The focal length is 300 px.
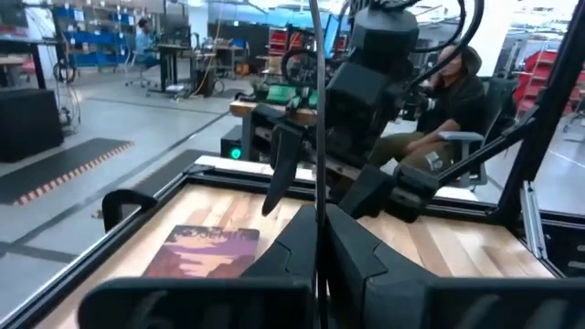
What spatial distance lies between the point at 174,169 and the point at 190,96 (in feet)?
10.411

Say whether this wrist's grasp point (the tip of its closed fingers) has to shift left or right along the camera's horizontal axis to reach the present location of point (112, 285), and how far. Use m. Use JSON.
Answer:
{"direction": "left", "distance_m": 0.032}

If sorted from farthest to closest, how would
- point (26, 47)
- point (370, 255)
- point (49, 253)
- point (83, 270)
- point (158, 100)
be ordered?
point (158, 100) > point (26, 47) > point (49, 253) > point (83, 270) > point (370, 255)

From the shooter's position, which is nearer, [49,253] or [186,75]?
[49,253]

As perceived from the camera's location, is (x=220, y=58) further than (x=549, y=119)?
Yes

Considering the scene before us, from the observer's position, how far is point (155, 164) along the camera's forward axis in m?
2.779

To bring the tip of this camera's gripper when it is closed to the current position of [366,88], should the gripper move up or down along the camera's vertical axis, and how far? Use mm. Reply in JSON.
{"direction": "up", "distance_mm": 84}

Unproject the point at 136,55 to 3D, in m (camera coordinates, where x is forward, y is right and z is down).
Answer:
(5.368, -2.887, -2.042)

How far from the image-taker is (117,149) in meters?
3.045

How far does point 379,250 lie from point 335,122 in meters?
0.220

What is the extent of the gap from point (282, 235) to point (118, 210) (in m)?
0.580

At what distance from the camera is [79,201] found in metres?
2.103

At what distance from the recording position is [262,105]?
0.298m

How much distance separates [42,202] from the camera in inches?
80.57

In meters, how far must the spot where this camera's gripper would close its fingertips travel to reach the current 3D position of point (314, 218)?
0.020

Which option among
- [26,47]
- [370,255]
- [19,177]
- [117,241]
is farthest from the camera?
[26,47]

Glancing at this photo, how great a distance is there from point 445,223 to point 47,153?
11.402 ft

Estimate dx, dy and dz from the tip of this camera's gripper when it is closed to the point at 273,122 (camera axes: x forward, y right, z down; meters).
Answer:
(0.172, -0.030, -0.062)

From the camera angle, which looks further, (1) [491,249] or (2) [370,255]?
(1) [491,249]

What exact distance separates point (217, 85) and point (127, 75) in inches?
69.64

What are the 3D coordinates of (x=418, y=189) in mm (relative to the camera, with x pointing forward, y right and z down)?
(261, 110, 20)

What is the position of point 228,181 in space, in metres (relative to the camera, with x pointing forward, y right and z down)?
(0.701, -0.157, 0.034)

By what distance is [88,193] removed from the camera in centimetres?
220.5

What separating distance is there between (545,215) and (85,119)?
4.680m

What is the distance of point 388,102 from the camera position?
250 millimetres

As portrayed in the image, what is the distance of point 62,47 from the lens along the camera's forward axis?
11.536 ft

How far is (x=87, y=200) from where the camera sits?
2112mm
